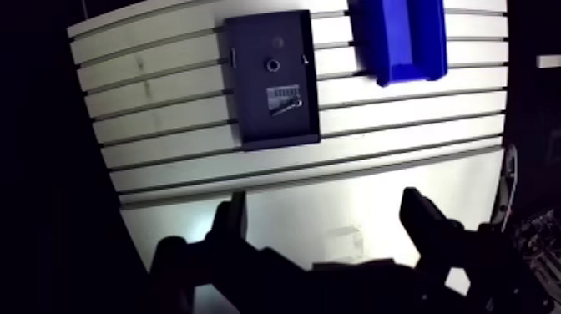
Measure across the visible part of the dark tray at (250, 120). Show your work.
True size ~ 13.1 cm
Edge pixels: (229, 84), (316, 76)
Apparent size = sqrt((316 - 229)**2 + (84 - 76)**2) = 87 px
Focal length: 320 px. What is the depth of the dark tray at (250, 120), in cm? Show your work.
Depth = focal length * true size / apparent size = 320 * 13.1 / 87 = 48.2 cm
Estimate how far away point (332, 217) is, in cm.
58.9
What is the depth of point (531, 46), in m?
1.260
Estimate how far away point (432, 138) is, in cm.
54.1
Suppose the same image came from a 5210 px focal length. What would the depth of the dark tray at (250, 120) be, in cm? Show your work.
Depth = focal length * true size / apparent size = 5210 * 13.1 / 87 = 784.5 cm
